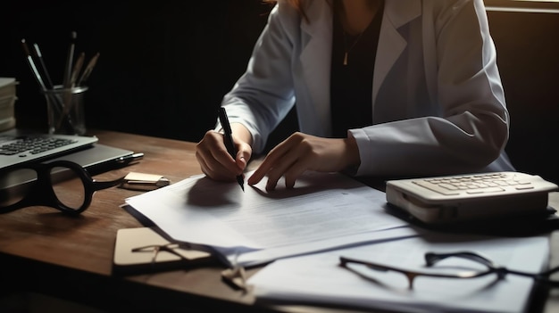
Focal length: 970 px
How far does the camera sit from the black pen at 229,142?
116.0 centimetres from the camera.
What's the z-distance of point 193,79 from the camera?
161.0 centimetres, roughly.
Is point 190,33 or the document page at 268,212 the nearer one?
The document page at 268,212, I think.
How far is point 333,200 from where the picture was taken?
104.9 centimetres.
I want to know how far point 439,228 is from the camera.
The depth is 96.3 centimetres.
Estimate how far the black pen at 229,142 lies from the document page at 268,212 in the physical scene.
About 17.2 centimetres.
